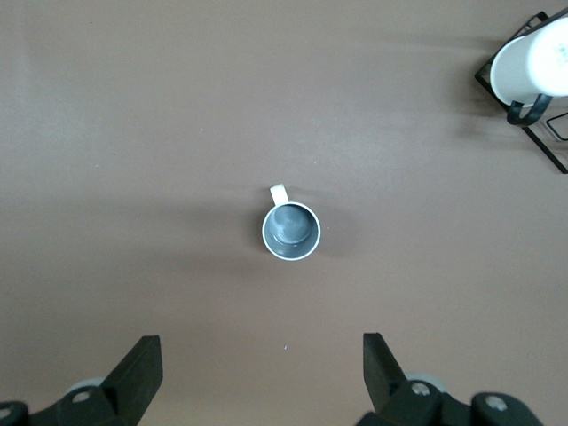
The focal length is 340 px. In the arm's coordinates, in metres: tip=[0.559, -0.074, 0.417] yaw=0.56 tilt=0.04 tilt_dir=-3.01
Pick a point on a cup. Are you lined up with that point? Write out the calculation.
Cup: pixel (290, 225)
Going straight down, the gripper lands at: (285, 225)
Offset right in the image ≈ 0.009 m
Offset up in the image ≈ -0.001 m
Image right, in the arm's axes = (cos(yaw), sin(yaw)) = (cos(0.56), sin(0.56)) = (0.847, 0.531)
Image up, in the arm's axes = (-sin(yaw), cos(yaw)) = (-0.531, 0.847)
Move = offset right × image right + offset up × image up = 0.009 × (0.847, 0.531) + (-0.001) × (-0.531, 0.847) = (0.008, 0.004) m
Goal = tip + move = (0.559, -0.074) + (0.008, 0.004) = (0.567, -0.070) m
Distance to move = √(0.008² + 0.004²) = 0.009 m
Lined up (within 0.02 m)? 0.009 < 0.02, so yes
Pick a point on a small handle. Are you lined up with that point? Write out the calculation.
Small handle: pixel (279, 191)
Going straight down, the gripper lands at: (285, 225)
Offset right in the image ≈ -0.009 m
Offset up in the image ≈ 0.057 m
Image right, in the arm's axes = (cos(yaw), sin(yaw)) = (cos(0.56), sin(0.56)) = (0.847, 0.531)
Image up, in the arm's axes = (-sin(yaw), cos(yaw)) = (-0.531, 0.847)
Move = offset right × image right + offset up × image up = -0.009 × (0.847, 0.531) + 0.057 × (-0.531, 0.847) = (-0.038, 0.044) m
Goal = tip + move = (0.559, -0.074) + (-0.038, 0.044) = (0.521, -0.030) m
Distance to move = √((-0.038)² + 0.044²) = 0.058 m
Lined up (within 0.02 m)? 0.058 ≥ 0.02, so no
